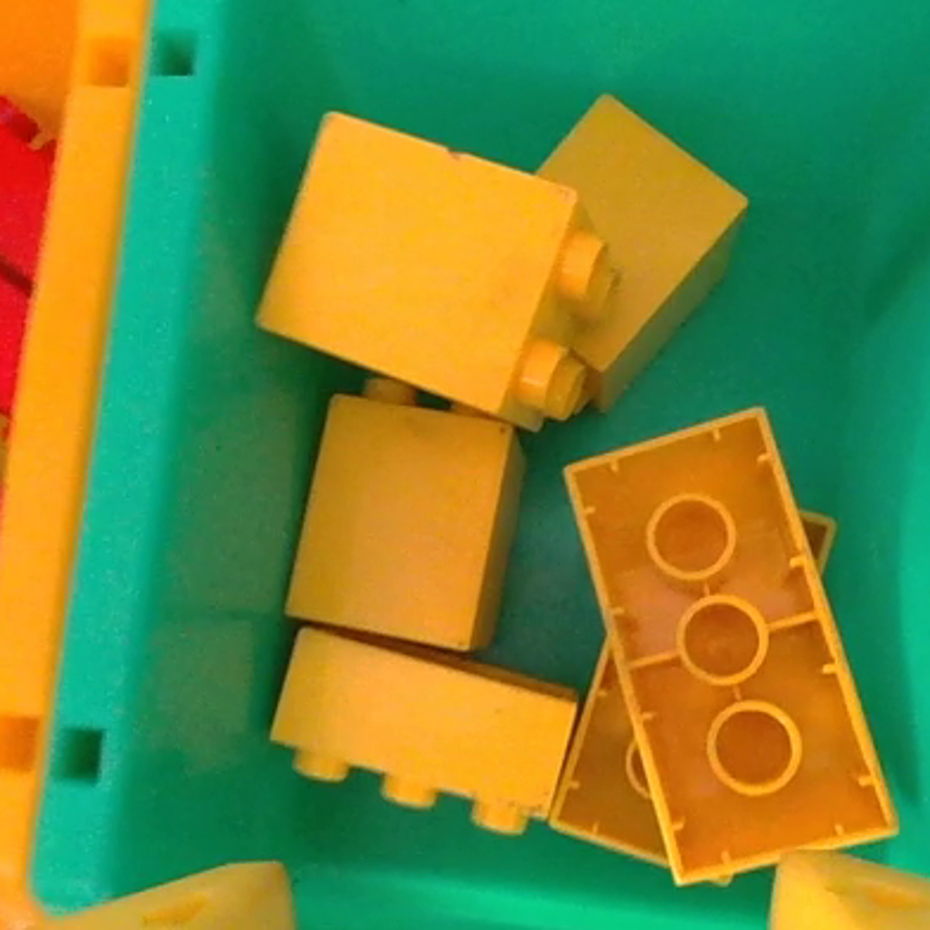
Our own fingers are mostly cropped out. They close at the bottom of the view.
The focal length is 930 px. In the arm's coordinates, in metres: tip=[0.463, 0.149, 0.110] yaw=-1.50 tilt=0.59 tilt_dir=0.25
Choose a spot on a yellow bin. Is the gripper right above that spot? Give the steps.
Yellow bin: at (69, 338)
Going straight down, the gripper lands at: (576, 815)
Offset right in the image ~ -0.059 m
Offset up in the image ~ 0.066 m
Image right, in the arm's axes = (cos(yaw), sin(yaw)) = (cos(-1.50), sin(-1.50)) = (0.071, -0.997)
Image up, in the arm's axes = (-sin(yaw), cos(yaw)) = (0.997, 0.071)
Move = offset right * image right + offset up * image up = -0.059 * (0.071, -0.997) + 0.066 * (0.997, 0.071) = (0.062, 0.064) m
Target = tip + move = (0.463, 0.149) + (0.062, 0.064) = (0.525, 0.213) m
Distance to move = sqrt(0.062**2 + 0.064**2) = 0.089 m
Lined up (within 0.02 m)? 0.089 >= 0.02, so no
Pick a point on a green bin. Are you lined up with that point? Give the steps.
Green bin: at (921, 290)
Going straight down, the gripper lands at: (576, 815)
Offset right in the image ~ 0.059 m
Offset up in the image ~ 0.082 m
Image right, in the arm's axes = (cos(yaw), sin(yaw)) = (cos(-1.50), sin(-1.50)) = (0.071, -0.997)
Image up, in the arm's axes = (-sin(yaw), cos(yaw)) = (0.997, 0.071)
Move = offset right * image right + offset up * image up = 0.059 * (0.071, -0.997) + 0.082 * (0.997, 0.071) = (0.086, -0.053) m
Target = tip + move = (0.463, 0.149) + (0.086, -0.053) = (0.549, 0.096) m
Distance to move = sqrt(0.086**2 + (-0.053)**2) = 0.101 m
Lined up (within 0.02 m)? 0.101 >= 0.02, so no
